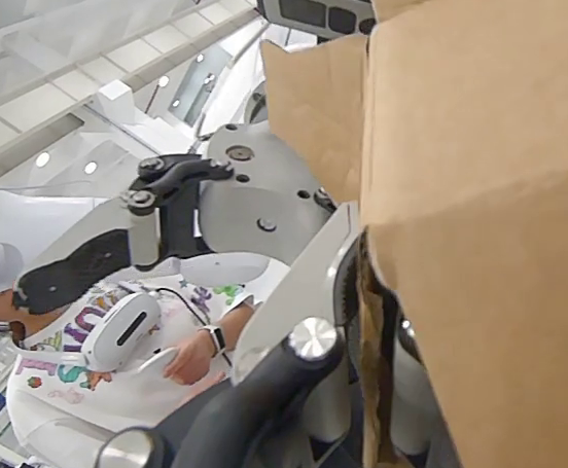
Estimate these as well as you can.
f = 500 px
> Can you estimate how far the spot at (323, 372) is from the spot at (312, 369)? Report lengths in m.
About 0.002 metres apart.
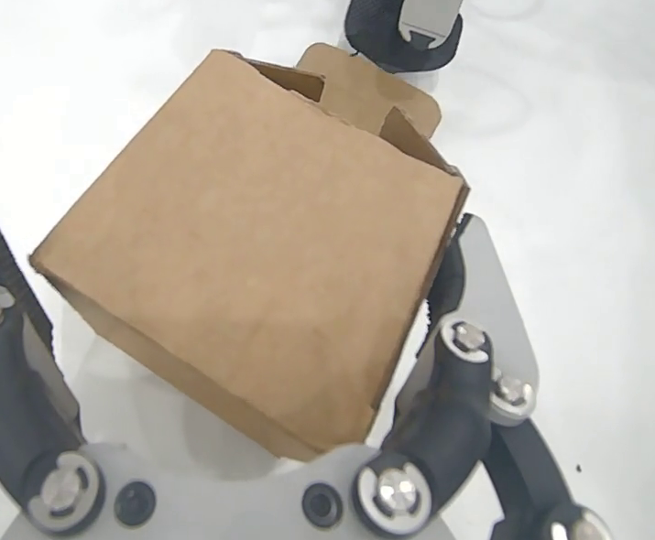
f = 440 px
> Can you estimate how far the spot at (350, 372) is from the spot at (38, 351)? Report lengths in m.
About 0.064 metres apart.
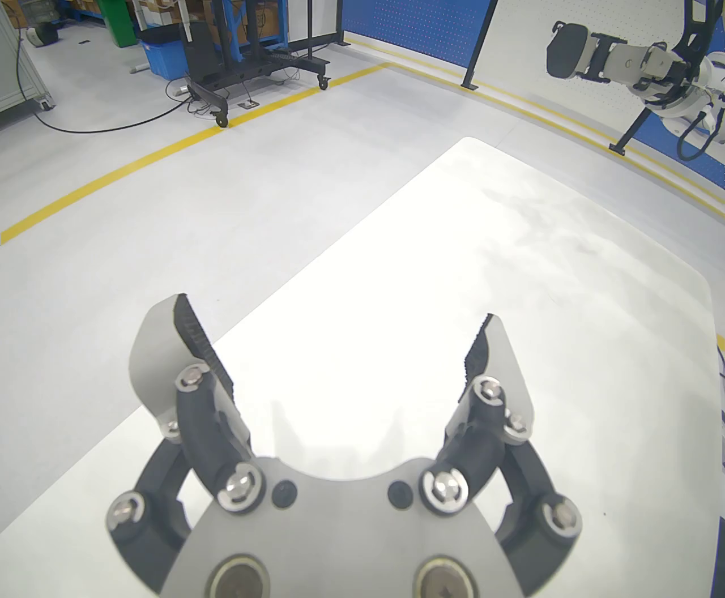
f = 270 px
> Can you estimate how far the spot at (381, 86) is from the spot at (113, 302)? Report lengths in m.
About 2.584 metres apart.
